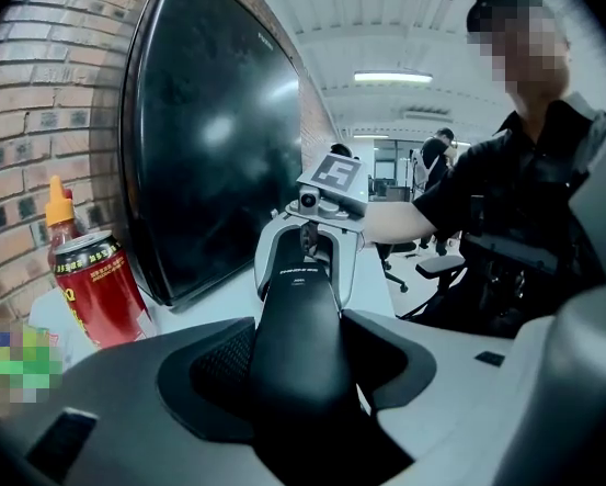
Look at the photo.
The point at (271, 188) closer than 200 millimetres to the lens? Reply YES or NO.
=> NO
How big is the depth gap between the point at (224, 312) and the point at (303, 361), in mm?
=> 108 millimetres
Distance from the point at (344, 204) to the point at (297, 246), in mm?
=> 85 millimetres
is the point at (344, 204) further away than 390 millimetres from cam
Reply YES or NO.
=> NO
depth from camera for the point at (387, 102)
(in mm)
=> 3037 millimetres
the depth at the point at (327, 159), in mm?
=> 208 millimetres
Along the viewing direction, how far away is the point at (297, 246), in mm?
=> 229 millimetres
